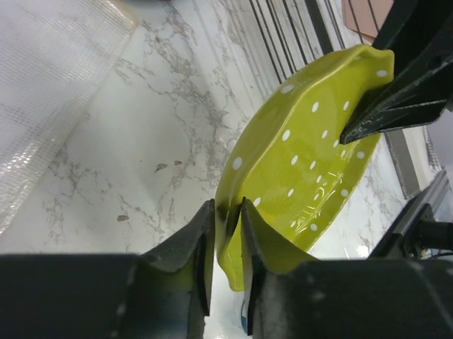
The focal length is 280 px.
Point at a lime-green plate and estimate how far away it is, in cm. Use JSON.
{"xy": [288, 164], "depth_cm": 19.2}
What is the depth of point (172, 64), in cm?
30.6
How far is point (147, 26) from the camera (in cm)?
29.3
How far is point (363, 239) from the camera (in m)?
0.51
